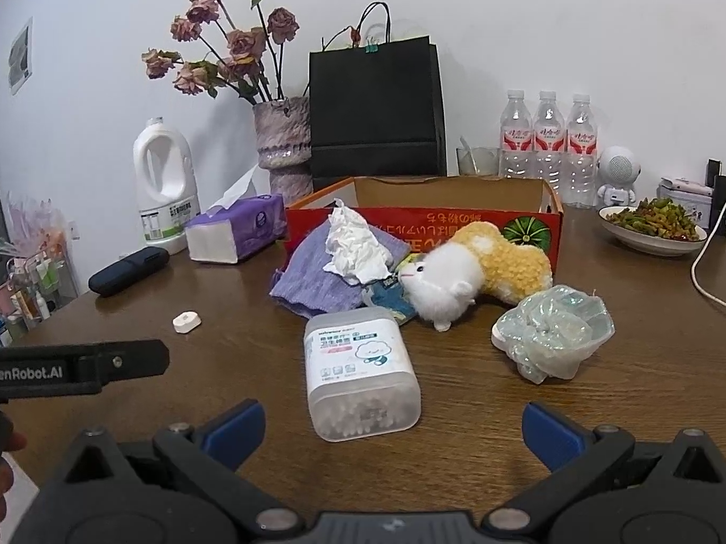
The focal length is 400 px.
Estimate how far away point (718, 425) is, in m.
0.193
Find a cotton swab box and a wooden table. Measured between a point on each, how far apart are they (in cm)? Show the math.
Cotton swab box: at (359, 371), depth ~ 21.9 cm
Wooden table: at (633, 379), depth ~ 25.0 cm
Offset in the image plane ~ 19.6 cm
Depth offset = 25.0 - 21.9 = 3.1 cm
Total distance = sqrt(offset in the image plane**2 + depth offset**2) = sqrt(19.6**2 + 3.1**2) = 19.8 cm
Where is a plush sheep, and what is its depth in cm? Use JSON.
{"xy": [479, 268], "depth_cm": 33.3}
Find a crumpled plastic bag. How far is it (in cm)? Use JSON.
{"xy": [553, 337], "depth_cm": 24.0}
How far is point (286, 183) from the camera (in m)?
0.795
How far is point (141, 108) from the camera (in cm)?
93.5
